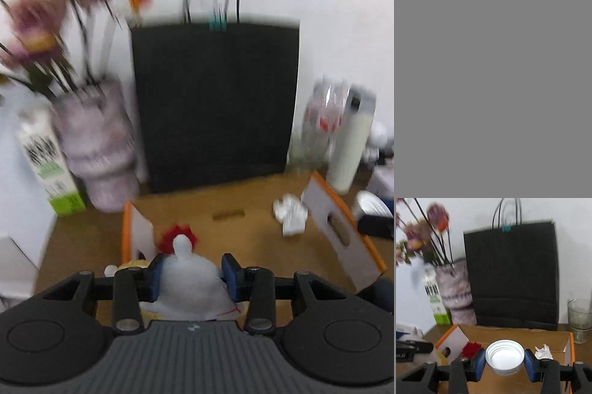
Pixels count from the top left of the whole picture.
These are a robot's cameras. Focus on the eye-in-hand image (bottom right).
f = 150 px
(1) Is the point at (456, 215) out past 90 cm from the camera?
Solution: Nope.
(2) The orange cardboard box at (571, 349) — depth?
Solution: 27.5 cm.
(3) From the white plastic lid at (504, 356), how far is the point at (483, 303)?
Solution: 34.0 cm.
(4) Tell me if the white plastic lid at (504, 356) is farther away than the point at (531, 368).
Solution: Yep.
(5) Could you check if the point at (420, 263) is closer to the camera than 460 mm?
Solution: Nope.
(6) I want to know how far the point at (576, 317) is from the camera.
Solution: 35.7 cm.
